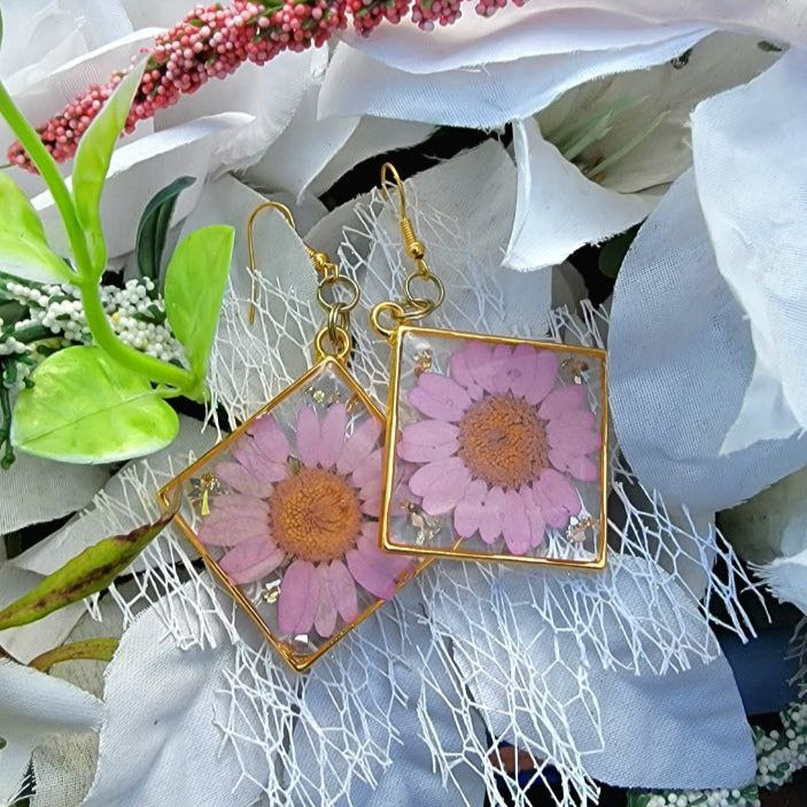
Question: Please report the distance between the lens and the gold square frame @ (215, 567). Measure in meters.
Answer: 0.195 m.

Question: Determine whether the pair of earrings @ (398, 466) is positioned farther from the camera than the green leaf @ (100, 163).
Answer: Yes.

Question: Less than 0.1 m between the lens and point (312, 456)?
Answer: No.

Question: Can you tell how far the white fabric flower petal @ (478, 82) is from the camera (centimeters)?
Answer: 17.9 cm.

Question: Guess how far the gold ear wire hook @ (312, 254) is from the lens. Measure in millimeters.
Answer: 205 mm.

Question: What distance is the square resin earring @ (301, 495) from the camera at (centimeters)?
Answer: 19.7 cm.

